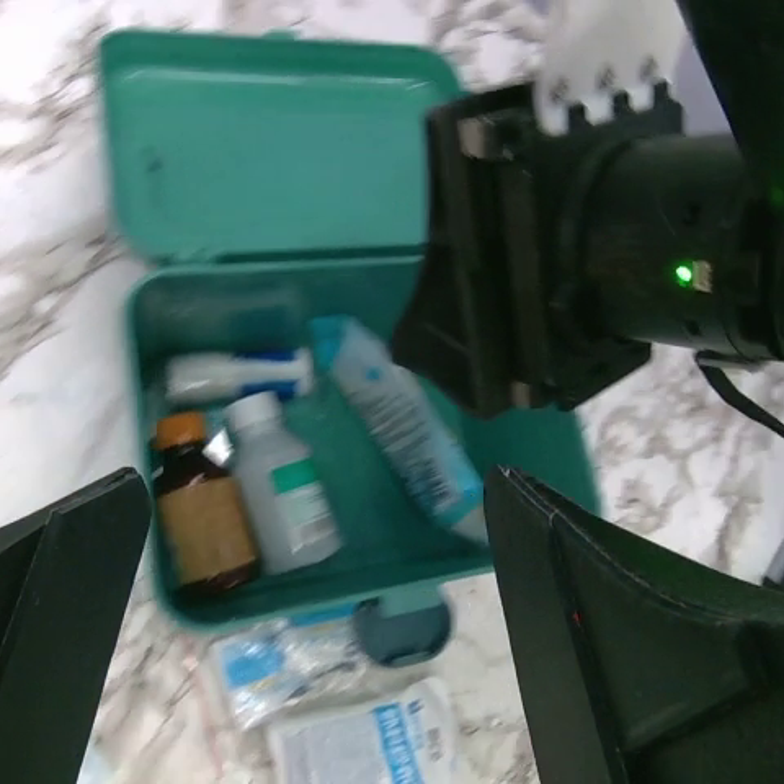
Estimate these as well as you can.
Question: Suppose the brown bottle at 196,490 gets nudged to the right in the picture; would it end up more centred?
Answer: yes

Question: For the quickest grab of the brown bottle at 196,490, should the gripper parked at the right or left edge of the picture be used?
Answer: left

